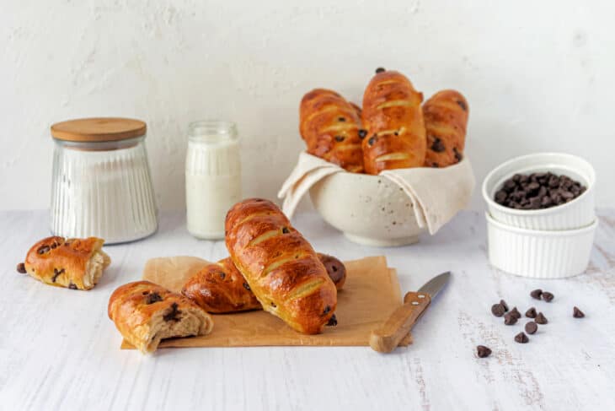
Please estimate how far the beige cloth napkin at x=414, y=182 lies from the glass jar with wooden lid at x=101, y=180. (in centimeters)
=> About 33.7 centimeters
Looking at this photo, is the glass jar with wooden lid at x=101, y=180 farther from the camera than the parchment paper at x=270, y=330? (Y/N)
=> Y
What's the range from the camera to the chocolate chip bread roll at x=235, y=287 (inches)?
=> About 38.8 inches
